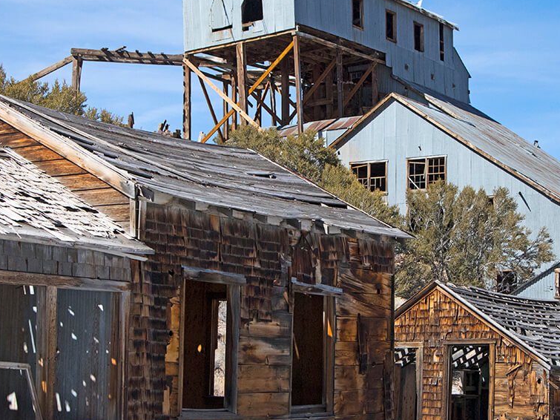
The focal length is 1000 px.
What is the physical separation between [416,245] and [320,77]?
13197 mm

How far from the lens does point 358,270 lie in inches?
481

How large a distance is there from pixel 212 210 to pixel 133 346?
1.72 metres

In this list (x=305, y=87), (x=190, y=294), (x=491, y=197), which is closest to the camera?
(x=190, y=294)

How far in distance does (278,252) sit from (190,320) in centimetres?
332

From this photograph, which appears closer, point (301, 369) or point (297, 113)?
point (301, 369)

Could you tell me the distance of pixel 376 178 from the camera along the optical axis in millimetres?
32729

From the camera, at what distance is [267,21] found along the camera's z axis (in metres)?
34.5

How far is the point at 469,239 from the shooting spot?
1106 inches

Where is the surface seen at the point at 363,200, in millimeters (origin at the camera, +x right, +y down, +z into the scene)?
(2361, -264, 28229)

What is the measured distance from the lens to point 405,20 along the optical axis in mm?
39822

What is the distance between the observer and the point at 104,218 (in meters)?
9.83

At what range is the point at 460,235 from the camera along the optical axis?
2811cm

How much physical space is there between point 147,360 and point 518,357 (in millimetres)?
10756

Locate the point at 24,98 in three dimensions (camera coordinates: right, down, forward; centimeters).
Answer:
(-704, -308, 2796)

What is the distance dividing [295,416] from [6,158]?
4.27 meters

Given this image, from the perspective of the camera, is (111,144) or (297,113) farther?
(297,113)

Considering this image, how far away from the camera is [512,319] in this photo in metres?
19.7

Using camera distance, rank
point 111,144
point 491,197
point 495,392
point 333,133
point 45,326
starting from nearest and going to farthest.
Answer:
point 45,326, point 111,144, point 495,392, point 491,197, point 333,133

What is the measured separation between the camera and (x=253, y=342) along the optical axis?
35.0 ft

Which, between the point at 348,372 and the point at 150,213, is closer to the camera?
the point at 150,213

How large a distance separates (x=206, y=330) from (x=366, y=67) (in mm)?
26425

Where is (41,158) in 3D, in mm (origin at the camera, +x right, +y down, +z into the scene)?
(-2599, -563, 11079)
